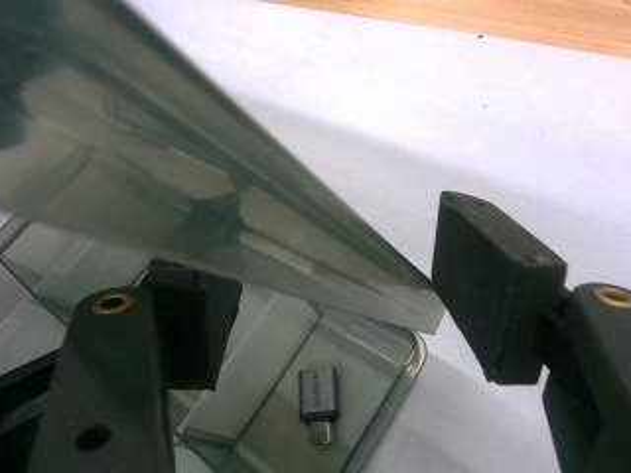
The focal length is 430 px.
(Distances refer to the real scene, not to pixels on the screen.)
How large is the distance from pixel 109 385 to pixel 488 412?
0.136m

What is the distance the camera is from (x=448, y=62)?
0.241 metres

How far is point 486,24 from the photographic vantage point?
0.929 ft

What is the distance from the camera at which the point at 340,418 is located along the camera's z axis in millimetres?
160

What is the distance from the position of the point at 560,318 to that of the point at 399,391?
0.096 metres

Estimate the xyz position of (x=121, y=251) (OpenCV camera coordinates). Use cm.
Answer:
(-9.5, 0.7, 20.7)

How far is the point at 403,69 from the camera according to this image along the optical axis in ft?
0.812

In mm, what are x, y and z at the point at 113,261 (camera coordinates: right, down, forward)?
(-97, 12, 204)

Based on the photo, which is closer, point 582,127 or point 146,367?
point 146,367

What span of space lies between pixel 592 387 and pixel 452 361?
10.3 centimetres

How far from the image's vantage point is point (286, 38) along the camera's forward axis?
0.292m

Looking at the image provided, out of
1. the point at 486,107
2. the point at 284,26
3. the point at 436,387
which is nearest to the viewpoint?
the point at 436,387

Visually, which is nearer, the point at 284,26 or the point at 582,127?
the point at 582,127

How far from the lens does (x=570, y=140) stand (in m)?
0.196

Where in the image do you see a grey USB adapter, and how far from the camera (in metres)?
(318, 391), 0.159 metres

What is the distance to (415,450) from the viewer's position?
151 millimetres

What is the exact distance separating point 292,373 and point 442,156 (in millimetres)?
124

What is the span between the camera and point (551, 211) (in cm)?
18.2
